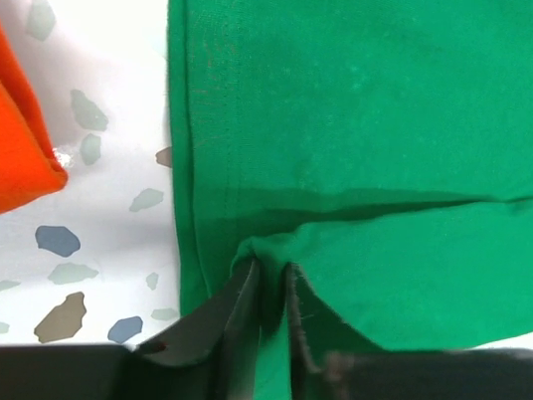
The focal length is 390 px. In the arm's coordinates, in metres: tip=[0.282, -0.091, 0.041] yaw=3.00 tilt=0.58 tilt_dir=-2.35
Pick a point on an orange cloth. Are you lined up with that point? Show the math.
Orange cloth: at (14, 167)
Going straight down, the gripper lands at: (263, 255)
Gap right in the image ≈ -0.073 m
Gap up in the image ≈ 0.048 m
Image right, in the arm's axes = (cos(yaw), sin(yaw)) = (cos(3.00), sin(3.00)) = (-0.990, 0.141)
Image up, in the arm's axes = (-sin(yaw), cos(yaw)) = (-0.141, -0.990)
Move = gap right × image right + gap up × image up = -0.073 × (-0.990, 0.141) + 0.048 × (-0.141, -0.990) = (0.066, -0.058) m
Goal = tip + move = (0.282, -0.091) + (0.066, -0.058) = (0.348, -0.149) m
Length of the move = √(0.066² + (-0.058)²) = 0.088 m
Lined up (within 0.02 m)? 0.088 ≥ 0.02, so no
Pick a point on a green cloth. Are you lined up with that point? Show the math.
Green cloth: at (388, 126)
Going straight down, the gripper lands at: (263, 255)
Gap right in the image ≈ 0.068 m
Gap up in the image ≈ 0.044 m
Image right, in the arm's axes = (cos(yaw), sin(yaw)) = (cos(3.00), sin(3.00)) = (-0.990, 0.141)
Image up, in the arm's axes = (-sin(yaw), cos(yaw)) = (-0.141, -0.990)
Move = gap right × image right + gap up × image up = 0.068 × (-0.990, 0.141) + 0.044 × (-0.141, -0.990) = (-0.074, -0.034) m
Goal = tip + move = (0.282, -0.091) + (-0.074, -0.034) = (0.208, -0.125) m
Length of the move = √((-0.074)² + (-0.034)²) = 0.081 m
Lined up (within 0.02 m)? 0.081 ≥ 0.02, so no
